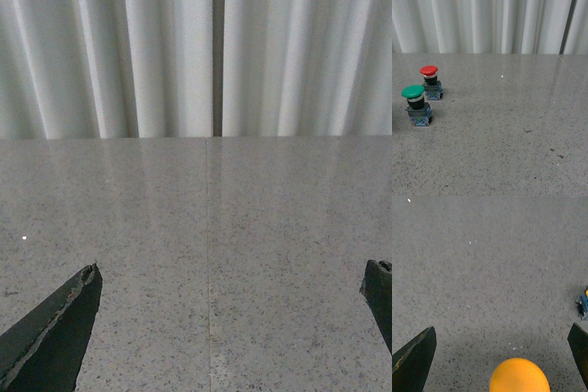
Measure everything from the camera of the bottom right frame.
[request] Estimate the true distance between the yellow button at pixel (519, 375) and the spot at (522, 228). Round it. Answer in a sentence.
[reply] From the yellow button at pixel (519, 375) to the spot at (522, 228) it is 29 cm.
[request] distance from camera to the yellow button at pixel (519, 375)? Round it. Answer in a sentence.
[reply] The yellow button at pixel (519, 375) lies at roughly 10 cm from the camera.
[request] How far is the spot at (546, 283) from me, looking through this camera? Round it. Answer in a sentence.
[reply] The camera sees the spot at (546, 283) at a depth of 24 cm.
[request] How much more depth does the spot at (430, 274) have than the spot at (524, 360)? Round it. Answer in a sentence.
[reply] With the spot at (524, 360) set to zero depth, the spot at (430, 274) sits at 14 cm.
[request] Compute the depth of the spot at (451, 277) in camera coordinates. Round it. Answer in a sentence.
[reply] From where the picture was taken, the spot at (451, 277) is about 25 cm away.
